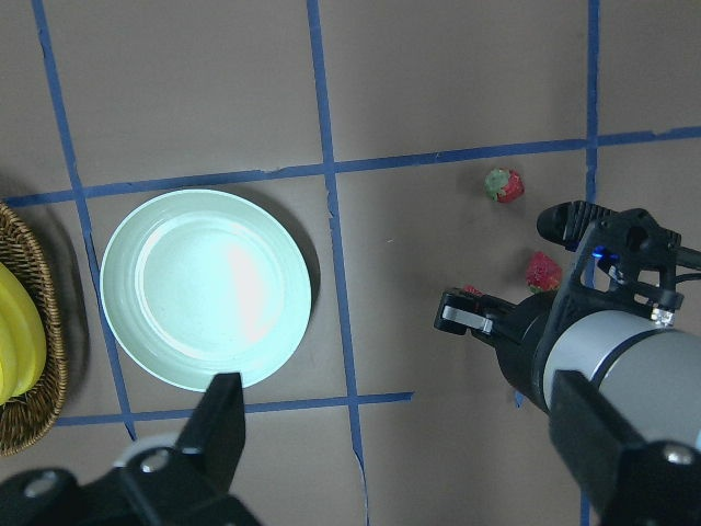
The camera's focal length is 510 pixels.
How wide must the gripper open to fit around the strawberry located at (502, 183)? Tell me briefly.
A gripper closing on the strawberry located at (502, 183) needs an opening of about 1.2 inches.
